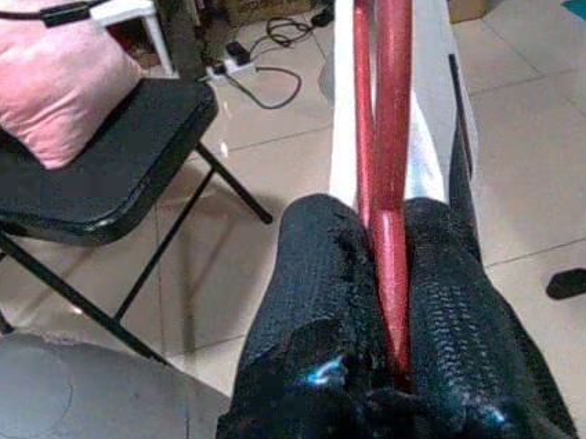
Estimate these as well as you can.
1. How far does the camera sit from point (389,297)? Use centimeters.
7.0 cm
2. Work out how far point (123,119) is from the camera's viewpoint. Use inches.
39.0 in
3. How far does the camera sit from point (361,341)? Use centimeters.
6.2 cm
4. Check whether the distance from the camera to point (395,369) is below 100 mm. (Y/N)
Y
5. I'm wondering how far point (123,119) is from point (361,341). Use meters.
0.996 m
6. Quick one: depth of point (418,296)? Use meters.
0.069 m
